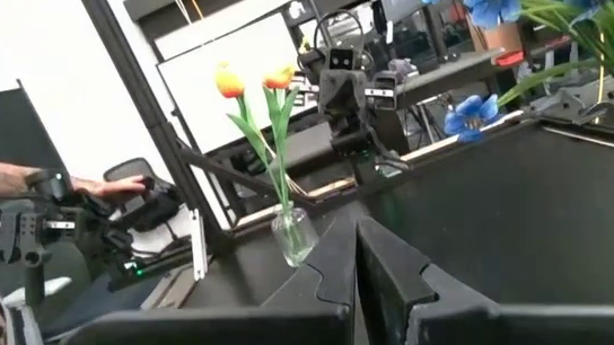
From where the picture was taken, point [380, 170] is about 30.2 inches away.
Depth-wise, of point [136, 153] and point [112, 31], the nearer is point [112, 31].
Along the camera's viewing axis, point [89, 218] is 31.1 inches out.
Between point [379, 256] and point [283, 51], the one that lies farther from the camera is point [283, 51].
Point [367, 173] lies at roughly 30.0 inches from the camera.
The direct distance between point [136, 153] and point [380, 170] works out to 126.5 inches.
